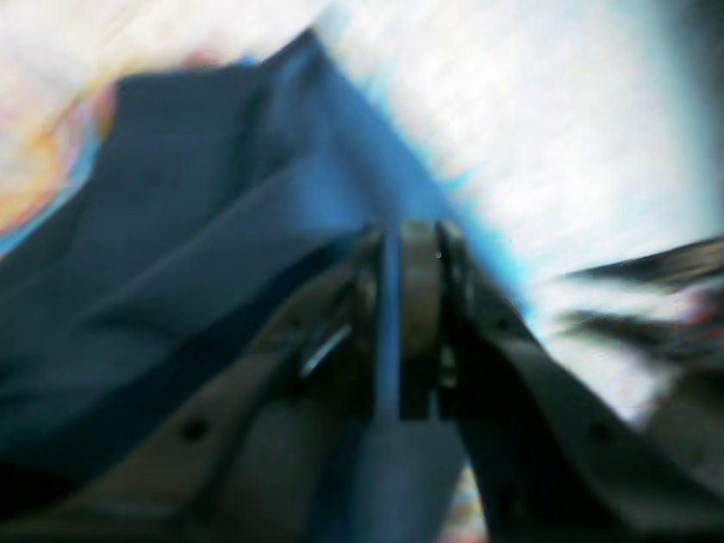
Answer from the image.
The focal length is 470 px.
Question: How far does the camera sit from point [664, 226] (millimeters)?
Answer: 487 mm

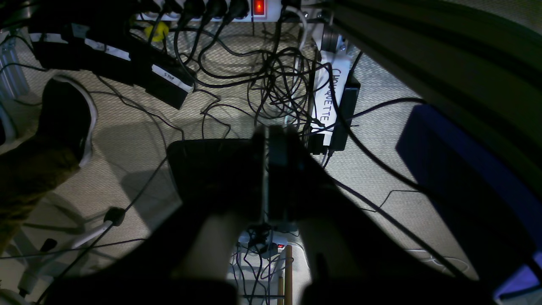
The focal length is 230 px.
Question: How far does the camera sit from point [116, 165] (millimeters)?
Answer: 633 mm

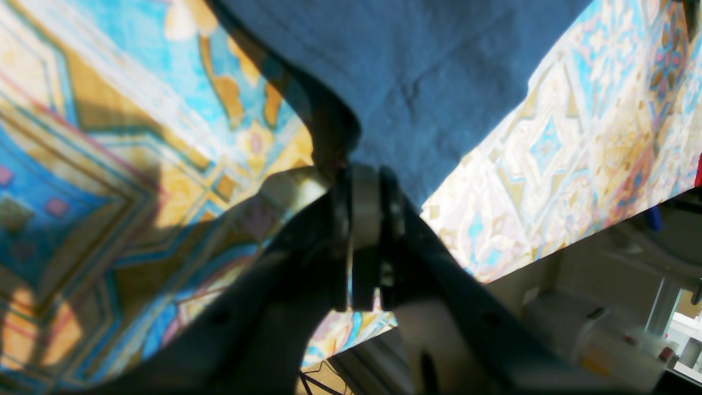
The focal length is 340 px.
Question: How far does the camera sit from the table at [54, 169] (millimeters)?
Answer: 86 mm

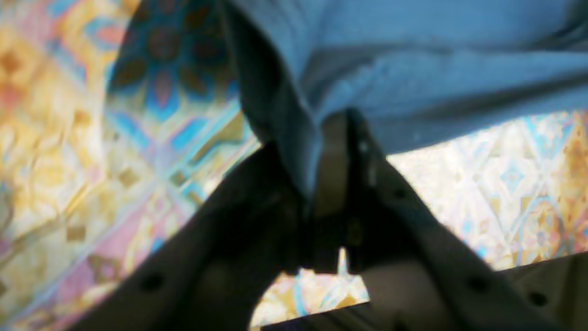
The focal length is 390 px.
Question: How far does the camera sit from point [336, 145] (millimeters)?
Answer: 101 mm

